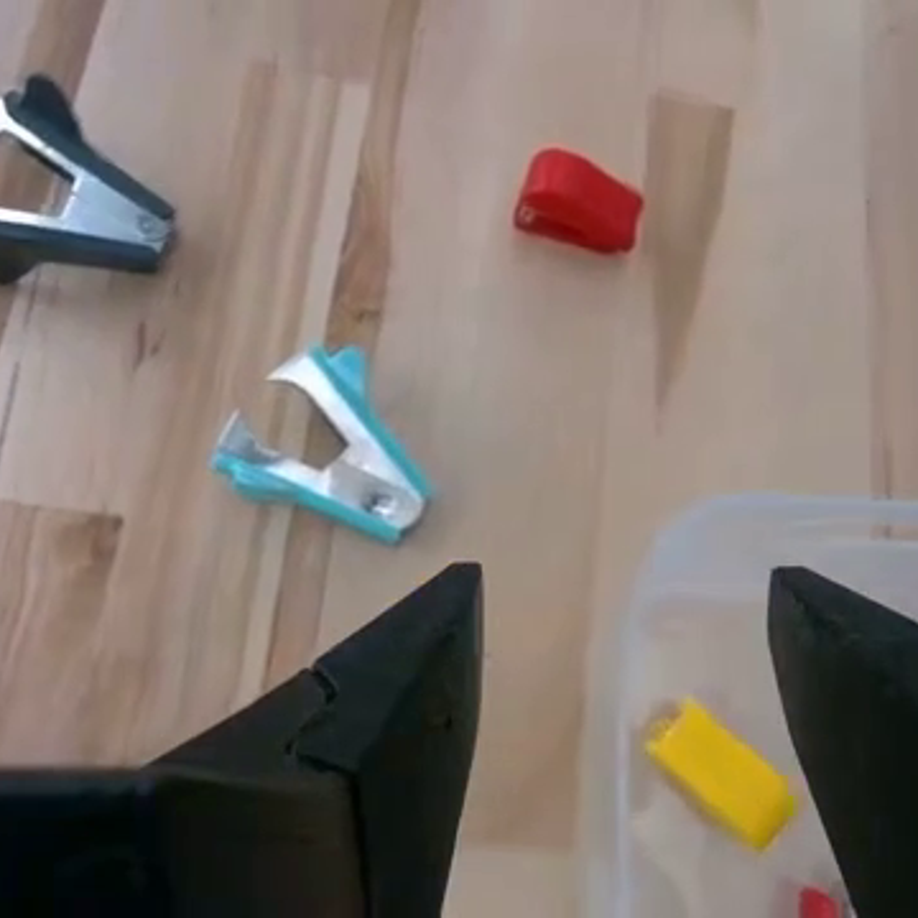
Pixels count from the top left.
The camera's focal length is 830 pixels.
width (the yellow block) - 22 millimetres.
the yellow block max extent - 40 millimetres.
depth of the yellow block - 213 millimetres.
